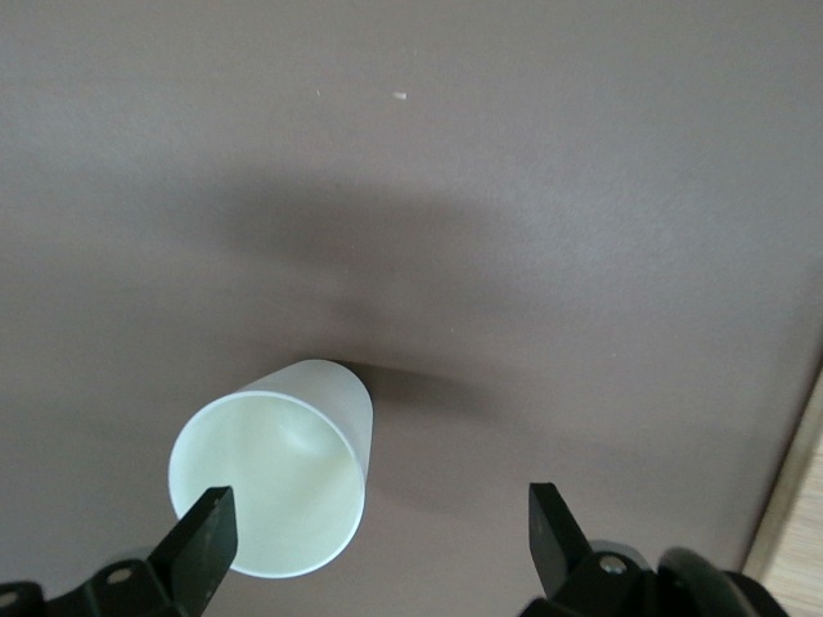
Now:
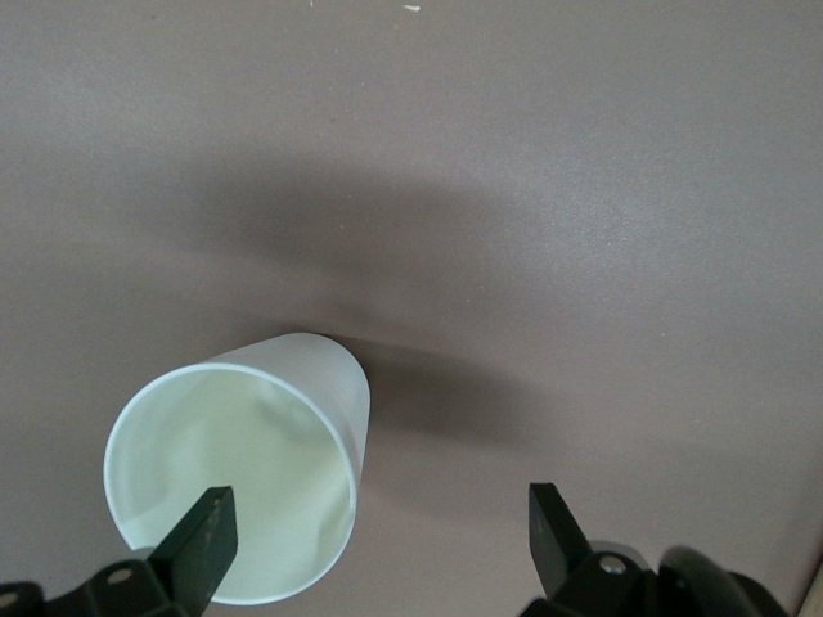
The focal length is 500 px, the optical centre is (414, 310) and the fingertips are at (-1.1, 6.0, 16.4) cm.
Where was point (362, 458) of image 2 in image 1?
[367, 461]
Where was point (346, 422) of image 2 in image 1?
[356, 431]
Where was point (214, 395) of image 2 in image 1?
[246, 417]
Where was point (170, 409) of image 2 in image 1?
[214, 431]
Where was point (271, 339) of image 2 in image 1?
[289, 366]
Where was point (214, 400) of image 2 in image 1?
[246, 421]
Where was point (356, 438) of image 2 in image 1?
[364, 444]
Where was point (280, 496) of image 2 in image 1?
[300, 495]
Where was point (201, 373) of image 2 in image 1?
[234, 401]
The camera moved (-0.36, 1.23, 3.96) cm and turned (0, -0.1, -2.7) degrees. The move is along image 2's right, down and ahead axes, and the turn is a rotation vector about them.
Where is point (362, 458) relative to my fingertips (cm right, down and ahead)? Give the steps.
Match in image 1: (367, 461)
Lens distortion: small
With the camera's turn undone = (367, 461) rotated by (0, 0.1, 2.7) degrees = (361, 459)
Parallax in x = 361 - 362 = -1 px, too small to triangulate
Estimated depth ≈ 16.8 cm
Right of the camera = (x - centre x) * depth / focal length = (362 - 414) * 16.8 / 500 = -1.7 cm
Down from the camera = (y - centre y) * depth / focal length = (458 - 310) * 16.8 / 500 = 5.0 cm
From the fingertips = (right, down, depth) - fingertips = (-1.7, 5.0, 16.8) - (-1.1, 6.0, 16.4) = (-0.6, -1.0, 0.4) cm
Is that point where the fingertips would close? maybe
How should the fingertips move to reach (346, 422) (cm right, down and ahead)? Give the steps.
Match in image 1: (356, 431)
Lens distortion: small
With the camera's turn undone = (356, 431) rotated by (0, 0.1, 2.7) degrees = (351, 428)
Parallax in y = 428 - 422 = 6 px, too small to triangulate
Estimated depth ≈ 15.7 cm
Right of the camera = (x - centre x) * depth / focal length = (346 - 414) * 15.7 / 500 = -2.1 cm
Down from the camera = (y - centre y) * depth / focal length = (422 - 310) * 15.7 / 500 = 3.5 cm
From the fingertips = (right, down, depth) - fingertips = (-2.1, 3.5, 15.7) - (-1.1, 6.0, 16.4) = (-1.0, -2.5, -0.7) cm
Is that point where the fingertips would close? no
